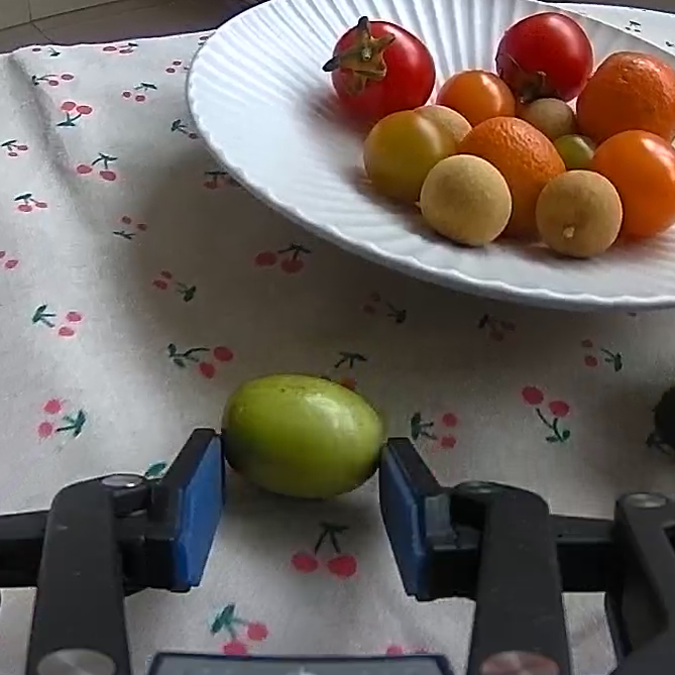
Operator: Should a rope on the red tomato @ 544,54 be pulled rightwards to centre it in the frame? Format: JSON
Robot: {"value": "no"}
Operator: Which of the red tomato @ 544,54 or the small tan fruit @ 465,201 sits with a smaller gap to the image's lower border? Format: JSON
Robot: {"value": "the small tan fruit"}
